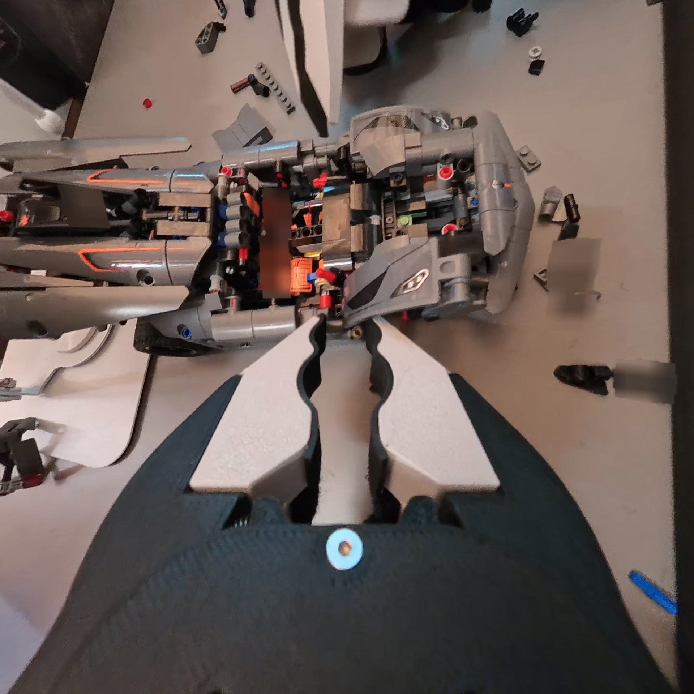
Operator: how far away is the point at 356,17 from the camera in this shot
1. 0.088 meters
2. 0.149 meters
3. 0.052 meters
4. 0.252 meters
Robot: 2
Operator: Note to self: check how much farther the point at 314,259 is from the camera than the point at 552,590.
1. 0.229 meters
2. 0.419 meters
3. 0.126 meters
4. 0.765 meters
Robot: 3
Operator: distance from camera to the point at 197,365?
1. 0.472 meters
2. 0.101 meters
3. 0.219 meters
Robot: 3
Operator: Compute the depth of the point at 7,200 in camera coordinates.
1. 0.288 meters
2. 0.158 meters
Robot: 2
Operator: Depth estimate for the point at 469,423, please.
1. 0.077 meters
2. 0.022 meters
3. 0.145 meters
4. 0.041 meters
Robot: 1
